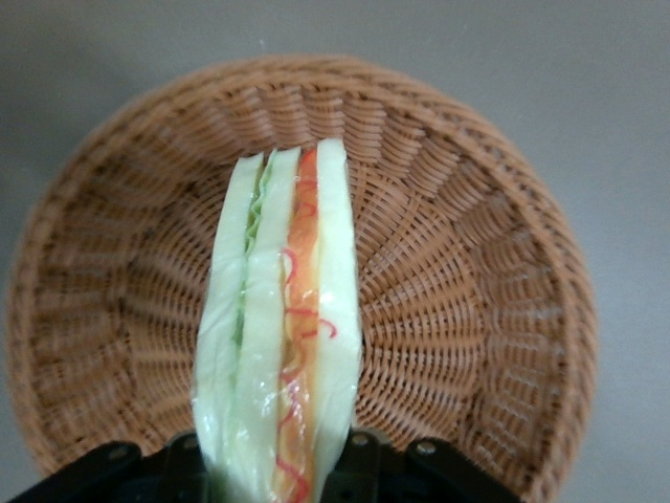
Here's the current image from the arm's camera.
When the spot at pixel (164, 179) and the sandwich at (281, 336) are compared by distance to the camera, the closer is the sandwich at (281, 336).
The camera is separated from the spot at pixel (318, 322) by 0.129 metres.
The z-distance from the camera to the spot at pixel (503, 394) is 0.228 metres.
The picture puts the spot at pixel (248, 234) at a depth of 0.145 metres.
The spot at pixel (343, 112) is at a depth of 0.200 metres.
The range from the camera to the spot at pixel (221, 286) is 0.136 metres.
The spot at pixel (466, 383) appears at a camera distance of 0.241 metres.
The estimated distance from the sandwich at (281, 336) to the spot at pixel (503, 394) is 0.160 metres.
